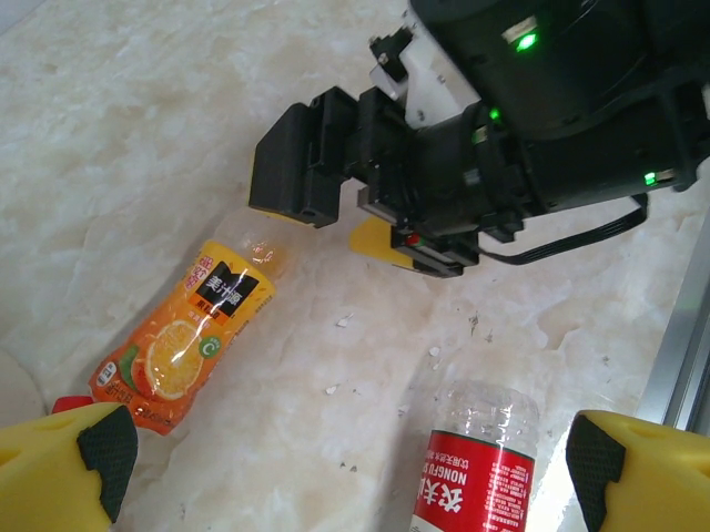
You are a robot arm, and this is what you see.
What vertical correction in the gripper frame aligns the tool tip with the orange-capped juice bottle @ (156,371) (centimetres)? The TCP, moving up or down in the gripper's frame to center on the orange-capped juice bottle @ (156,371), needs to go 10.2 centimetres down.
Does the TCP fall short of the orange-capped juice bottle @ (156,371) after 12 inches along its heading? no
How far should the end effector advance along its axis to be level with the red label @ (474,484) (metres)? Still 0.092 metres.
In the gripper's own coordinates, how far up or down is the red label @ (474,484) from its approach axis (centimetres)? In the gripper's own frame, the vertical correction needed to align with the red label @ (474,484) is 13.8 centimetres down.
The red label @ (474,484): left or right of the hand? The red label @ (474,484)? right.
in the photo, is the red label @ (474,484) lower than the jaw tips Yes.
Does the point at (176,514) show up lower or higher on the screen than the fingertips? In the photo, the point at (176,514) appears lower than the fingertips.
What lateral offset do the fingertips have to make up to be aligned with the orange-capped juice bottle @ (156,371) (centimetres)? Roughly 11.9 centimetres left for the orange-capped juice bottle @ (156,371).
